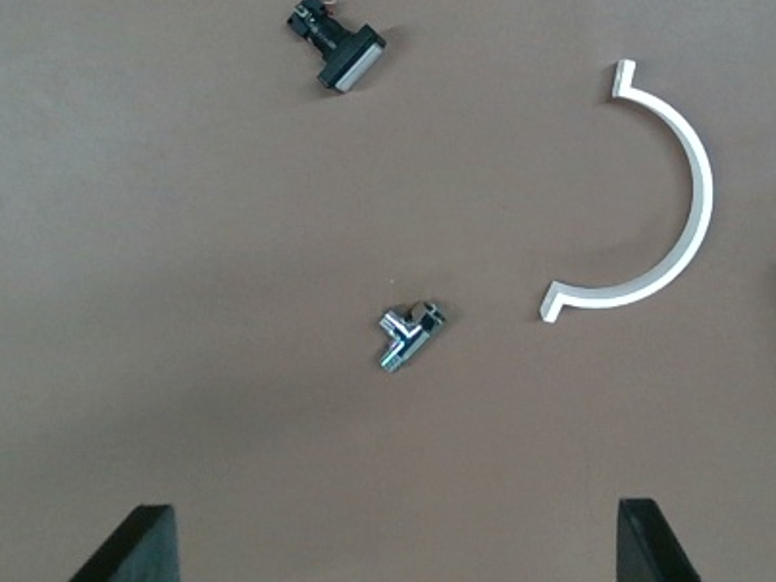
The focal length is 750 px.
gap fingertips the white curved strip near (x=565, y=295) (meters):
0.389
